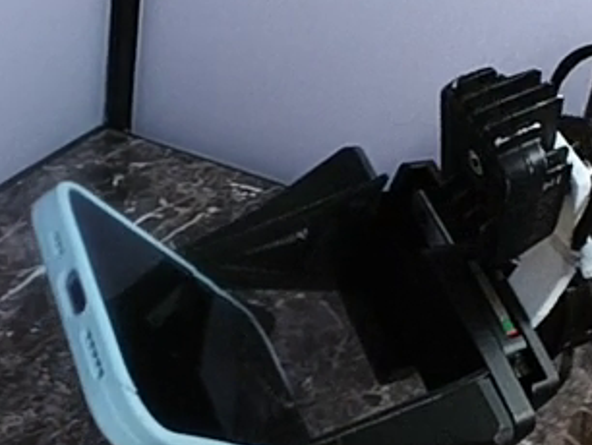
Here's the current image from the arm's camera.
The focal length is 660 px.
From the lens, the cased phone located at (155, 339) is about 0.156 metres away.
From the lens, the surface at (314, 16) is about 0.796 metres away.
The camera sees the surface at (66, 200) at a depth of 0.151 metres.
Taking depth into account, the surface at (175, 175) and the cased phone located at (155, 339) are 0.657 metres apart.
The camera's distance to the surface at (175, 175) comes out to 0.797 metres.
